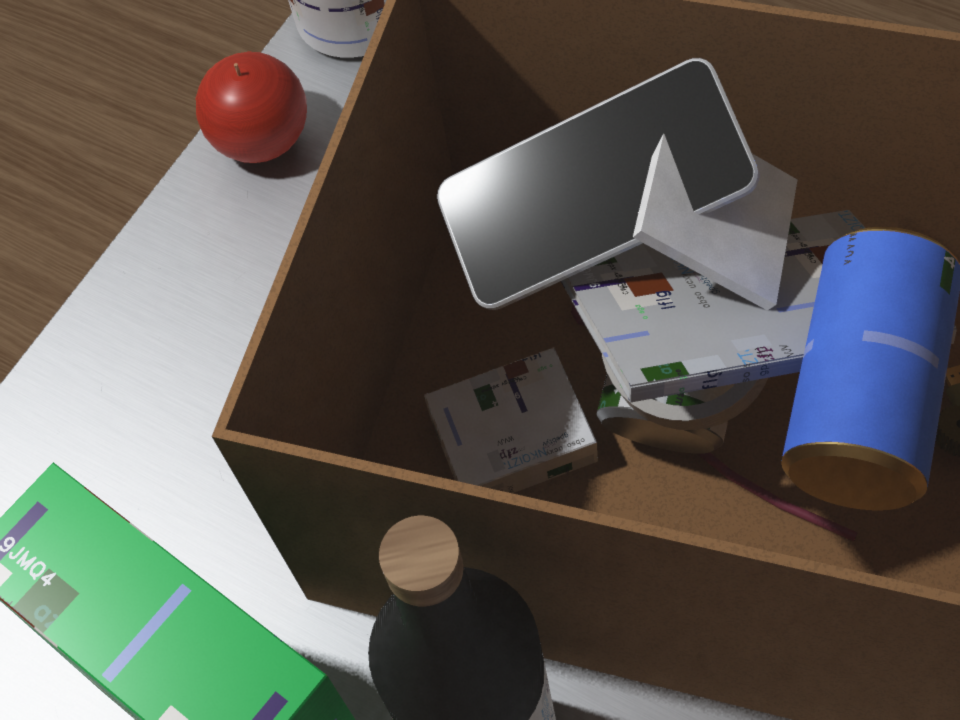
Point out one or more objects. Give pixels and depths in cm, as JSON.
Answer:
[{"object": "can", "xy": [874, 370], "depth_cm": 67.3}, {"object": "tile", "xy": [722, 234], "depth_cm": 75.1}]

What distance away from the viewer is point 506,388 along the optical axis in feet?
2.925

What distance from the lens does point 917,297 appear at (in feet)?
2.263

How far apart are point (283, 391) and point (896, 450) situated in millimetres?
297

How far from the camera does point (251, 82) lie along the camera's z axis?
977mm

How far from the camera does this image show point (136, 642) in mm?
649

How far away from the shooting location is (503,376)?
89.6 cm

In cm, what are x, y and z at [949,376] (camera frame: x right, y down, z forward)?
(28.0, 1.0, 89.0)

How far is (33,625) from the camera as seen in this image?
65.8cm

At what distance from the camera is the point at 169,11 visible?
2.324 m

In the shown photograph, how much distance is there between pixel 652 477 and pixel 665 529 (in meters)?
0.249

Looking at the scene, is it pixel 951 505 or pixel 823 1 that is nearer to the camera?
pixel 951 505

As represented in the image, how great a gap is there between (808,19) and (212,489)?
17.46 inches

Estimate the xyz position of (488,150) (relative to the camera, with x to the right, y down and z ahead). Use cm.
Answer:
(0.5, -13.3, 94.6)

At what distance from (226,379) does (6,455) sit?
0.145 meters

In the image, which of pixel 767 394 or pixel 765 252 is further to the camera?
pixel 767 394

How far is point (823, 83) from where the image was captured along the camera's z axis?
803 mm
